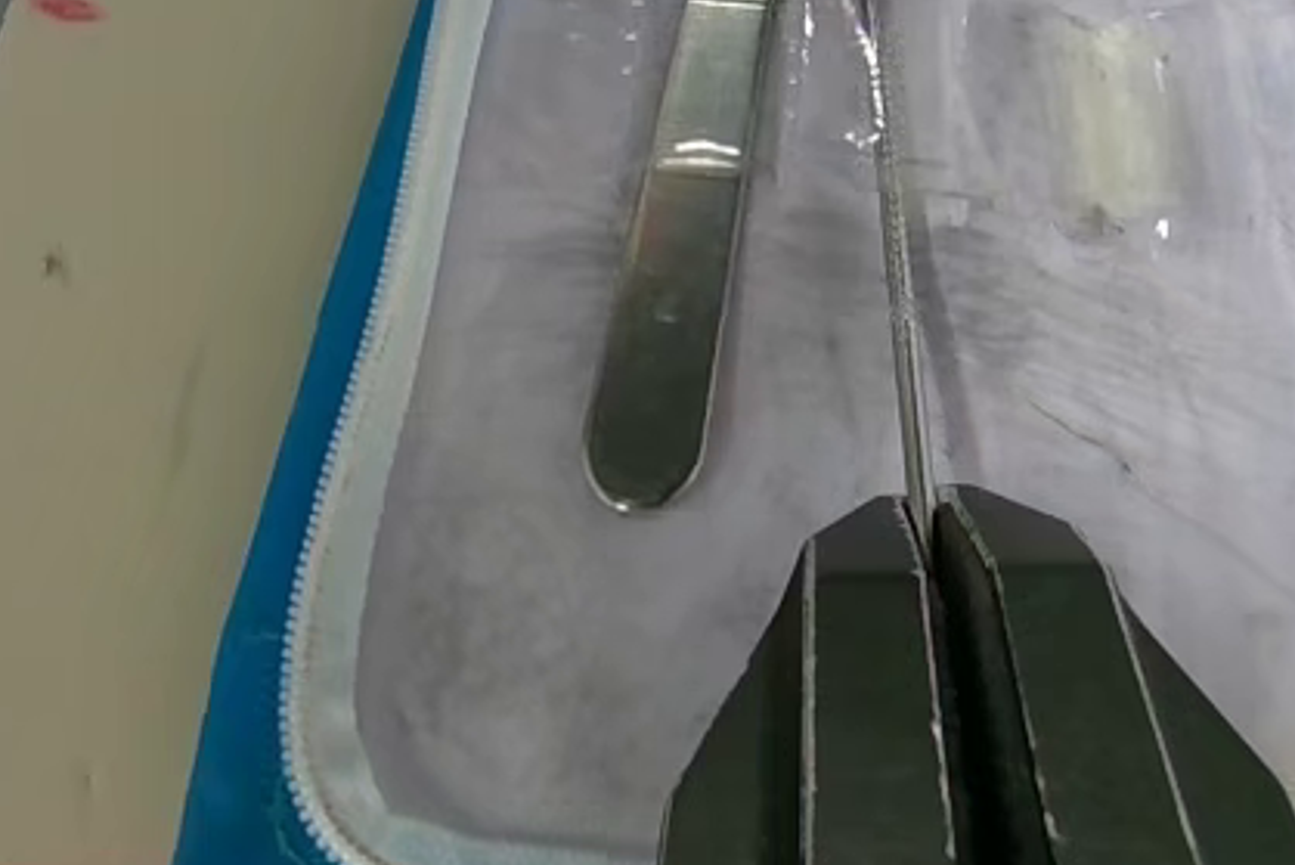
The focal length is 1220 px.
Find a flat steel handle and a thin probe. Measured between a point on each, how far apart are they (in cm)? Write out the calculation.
Flat steel handle: pixel (683, 187), depth: about 13.1 cm
Thin probe: pixel (887, 221), depth: about 13.2 cm
Difference in the image plane: about 2.2 cm
Depth difference = 13.2 - 13.1 = 0.1 cm
Distance = sqrt(difference in the image plane^2 + depth difference^2) = sqrt(2.2^2 + 0.1^2) = 2.2 cm
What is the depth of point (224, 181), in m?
0.135
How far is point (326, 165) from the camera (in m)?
0.136
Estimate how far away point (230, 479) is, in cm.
12.1
